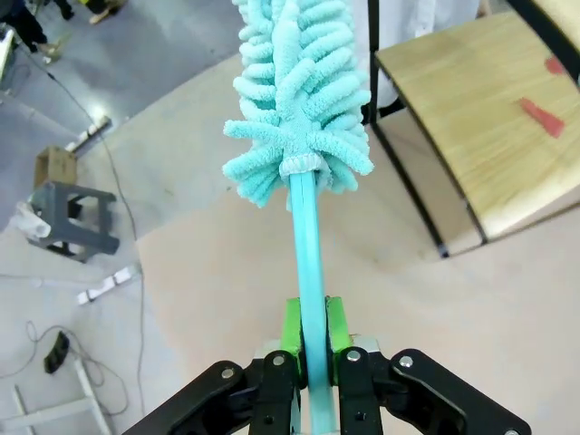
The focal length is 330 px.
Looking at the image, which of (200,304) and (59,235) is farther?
(59,235)

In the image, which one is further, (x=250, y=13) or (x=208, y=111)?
(x=208, y=111)

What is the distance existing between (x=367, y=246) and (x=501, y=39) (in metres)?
0.294

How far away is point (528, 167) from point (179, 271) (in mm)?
444

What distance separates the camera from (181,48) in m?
1.729

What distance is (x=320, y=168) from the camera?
0.395ft

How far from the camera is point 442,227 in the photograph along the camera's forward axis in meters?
0.390

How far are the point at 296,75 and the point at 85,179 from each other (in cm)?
200.8

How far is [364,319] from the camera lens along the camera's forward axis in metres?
0.390

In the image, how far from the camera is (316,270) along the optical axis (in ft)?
0.392

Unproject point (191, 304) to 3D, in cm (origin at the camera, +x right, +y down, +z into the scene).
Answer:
(-14.3, 11.4, 44.0)

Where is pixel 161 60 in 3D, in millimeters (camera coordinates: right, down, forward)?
(-812, -1007, 1753)

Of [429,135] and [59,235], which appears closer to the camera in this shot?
[429,135]

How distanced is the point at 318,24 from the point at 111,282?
5.514 feet

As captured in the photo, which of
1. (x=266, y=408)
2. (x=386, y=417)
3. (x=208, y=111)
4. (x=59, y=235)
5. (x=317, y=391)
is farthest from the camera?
(x=208, y=111)

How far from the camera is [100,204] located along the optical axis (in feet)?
4.870

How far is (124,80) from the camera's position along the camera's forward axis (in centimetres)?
180.7

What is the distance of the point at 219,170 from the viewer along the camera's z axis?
1.489m

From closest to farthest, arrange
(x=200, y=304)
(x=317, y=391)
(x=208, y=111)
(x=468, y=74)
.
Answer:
(x=317, y=391) < (x=468, y=74) < (x=200, y=304) < (x=208, y=111)

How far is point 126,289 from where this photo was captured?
4.789ft

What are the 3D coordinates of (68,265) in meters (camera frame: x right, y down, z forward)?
(-1.289, 0.246, 1.570)

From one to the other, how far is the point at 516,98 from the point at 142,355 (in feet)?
5.399

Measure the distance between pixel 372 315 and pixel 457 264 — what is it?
0.415 ft
